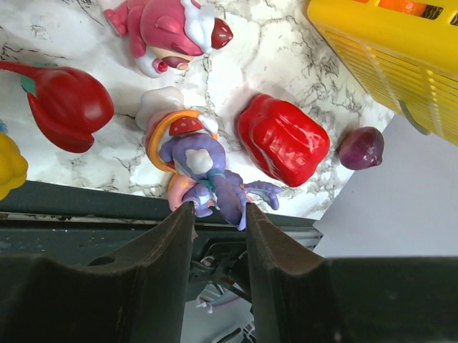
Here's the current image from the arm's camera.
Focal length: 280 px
Need depth of the red bell pepper at x=285, y=143 from the camera.
A. 5.3 centimeters B. 11.4 centimeters C. 52.8 centimeters D. 24.5 centimeters
-> D.
Looking at the red bell pepper at x=285, y=143, how wide is it?
A. 19.0 centimeters B. 4.1 centimeters C. 8.8 centimeters D. 1.9 centimeters
-> C.
How far from the camera would you say the pink bear at x=170, y=31 is?
A. 7.3 centimeters B. 4.1 centimeters C. 12.9 centimeters D. 22.8 centimeters
-> C.
Give the depth of the yellow duck at x=13, y=164 relative to the camera.
A. 12.0 centimeters B. 23.5 centimeters
-> A.
